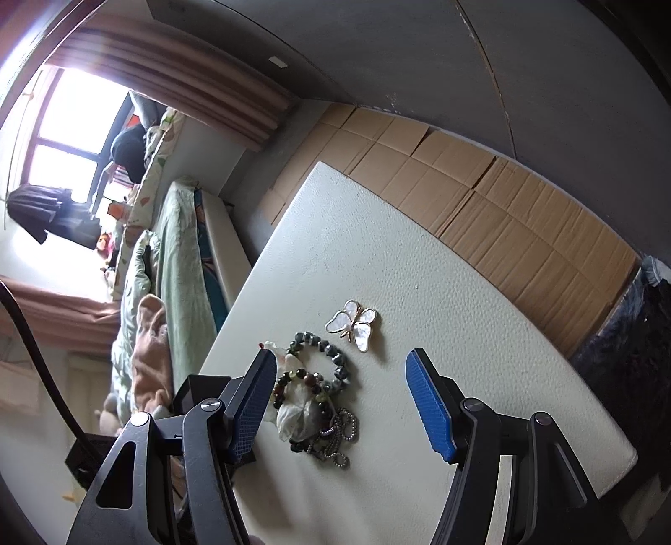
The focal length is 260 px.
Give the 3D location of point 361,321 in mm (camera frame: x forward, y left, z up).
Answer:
(180, -15, -23)

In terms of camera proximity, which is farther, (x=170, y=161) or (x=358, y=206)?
(x=170, y=161)

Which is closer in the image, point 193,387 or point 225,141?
point 193,387

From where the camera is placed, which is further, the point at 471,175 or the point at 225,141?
the point at 225,141

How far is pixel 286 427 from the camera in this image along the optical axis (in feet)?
0.570

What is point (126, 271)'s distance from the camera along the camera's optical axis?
1.418m

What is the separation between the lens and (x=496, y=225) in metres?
0.507

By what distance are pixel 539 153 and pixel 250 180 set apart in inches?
58.21

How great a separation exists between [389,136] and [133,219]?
1.622 m

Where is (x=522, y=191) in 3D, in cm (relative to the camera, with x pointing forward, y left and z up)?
(46.8, -43.2, 22.9)

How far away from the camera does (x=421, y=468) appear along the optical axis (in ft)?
0.418

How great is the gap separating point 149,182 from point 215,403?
1.746m

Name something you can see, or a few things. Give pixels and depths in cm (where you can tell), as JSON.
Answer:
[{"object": "butterfly brooch", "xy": [352, 325], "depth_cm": 18.2}, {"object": "ball chain", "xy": [335, 440]}, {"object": "grey-green bead bracelet", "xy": [324, 362]}]

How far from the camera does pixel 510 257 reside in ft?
1.566

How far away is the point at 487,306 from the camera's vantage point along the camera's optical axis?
0.123m

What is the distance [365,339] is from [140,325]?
2.382ft

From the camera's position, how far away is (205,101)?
3.171 feet

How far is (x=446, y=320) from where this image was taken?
13.9 cm
